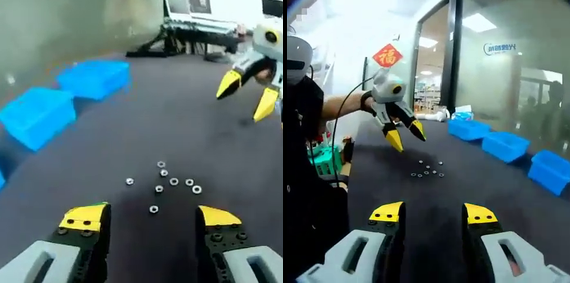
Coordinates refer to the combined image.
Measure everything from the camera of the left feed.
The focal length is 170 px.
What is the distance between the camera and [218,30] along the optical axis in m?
0.523

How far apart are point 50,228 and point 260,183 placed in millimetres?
243

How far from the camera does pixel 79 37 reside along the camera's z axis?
23.64 inches

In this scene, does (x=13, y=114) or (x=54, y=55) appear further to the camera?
(x=54, y=55)

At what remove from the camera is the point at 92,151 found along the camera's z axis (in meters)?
0.241

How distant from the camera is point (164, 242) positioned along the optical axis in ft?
0.451

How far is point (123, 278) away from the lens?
0.114 m

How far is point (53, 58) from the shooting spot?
0.537m

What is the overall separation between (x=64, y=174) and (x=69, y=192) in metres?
0.032

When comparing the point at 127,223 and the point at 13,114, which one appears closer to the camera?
the point at 127,223

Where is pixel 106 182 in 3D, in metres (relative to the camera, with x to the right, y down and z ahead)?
(-0.041, 0.047, 0.198)

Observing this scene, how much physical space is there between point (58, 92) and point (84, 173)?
191 millimetres

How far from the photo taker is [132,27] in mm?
858

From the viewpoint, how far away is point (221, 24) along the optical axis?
52.3cm

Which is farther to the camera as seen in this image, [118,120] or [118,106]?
[118,106]

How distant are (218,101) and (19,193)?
0.378 meters

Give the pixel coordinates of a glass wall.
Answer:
(11, 18)

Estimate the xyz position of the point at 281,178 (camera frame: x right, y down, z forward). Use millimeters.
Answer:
(176, 50, 164)

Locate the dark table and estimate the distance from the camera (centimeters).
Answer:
(134, 132), 26.5 centimeters
